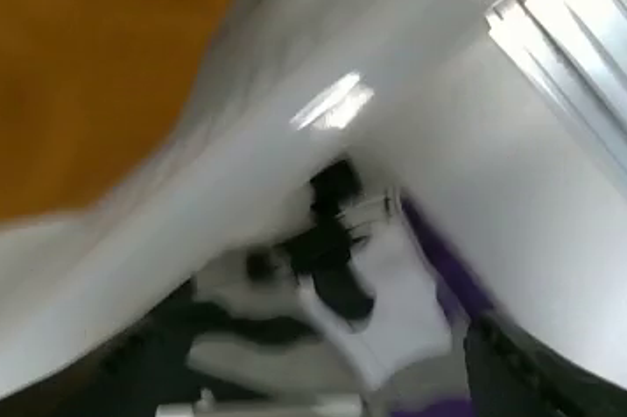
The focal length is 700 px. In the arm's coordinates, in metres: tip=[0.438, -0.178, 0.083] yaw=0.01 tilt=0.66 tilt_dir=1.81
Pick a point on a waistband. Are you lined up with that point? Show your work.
Waistband: pixel (346, 322)
Spot straight below the gripper: (358, 234)
Error right in the picture ≈ -0.004 m
Error up in the picture ≈ -0.032 m
Picture right, in the arm's axes = (cos(yaw), sin(yaw)) = (cos(0.01), sin(0.01)) = (1.000, 0.010)
Picture up, in the arm's axes = (-sin(yaw), cos(yaw)) = (-0.010, 1.000)
Move = error right · picture right + error up · picture up = -0.004 · (1.000, 0.010) + (-0.032) · (-0.010, 1.000) = (-0.004, -0.032) m
Goal = tip + move = (0.438, -0.178) + (-0.004, -0.032) = (0.434, -0.210) m
Length of the move = √((-0.004)² + (-0.032)²) = 0.032 m
Lined up (within 0.02 m)? 0.032 ≥ 0.02, so no
